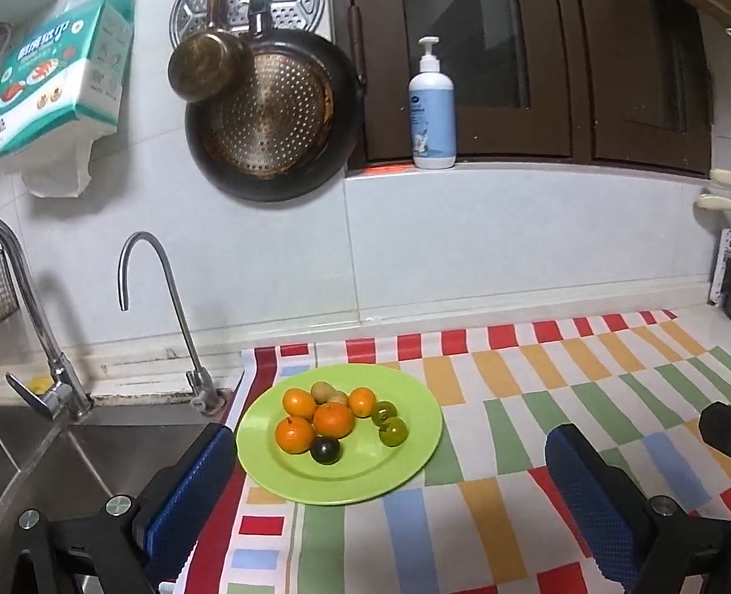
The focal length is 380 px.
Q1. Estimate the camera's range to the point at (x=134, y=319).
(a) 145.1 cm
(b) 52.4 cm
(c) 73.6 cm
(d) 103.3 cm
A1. b

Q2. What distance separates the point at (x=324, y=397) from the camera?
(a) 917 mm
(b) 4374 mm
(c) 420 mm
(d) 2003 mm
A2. c

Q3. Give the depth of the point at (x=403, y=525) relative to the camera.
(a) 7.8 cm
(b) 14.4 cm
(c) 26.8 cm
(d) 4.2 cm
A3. c

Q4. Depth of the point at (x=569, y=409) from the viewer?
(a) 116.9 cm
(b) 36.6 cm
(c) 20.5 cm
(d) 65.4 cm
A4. b

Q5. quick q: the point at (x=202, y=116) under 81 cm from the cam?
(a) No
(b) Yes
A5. b

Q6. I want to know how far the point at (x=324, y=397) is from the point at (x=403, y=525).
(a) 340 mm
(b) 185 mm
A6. b

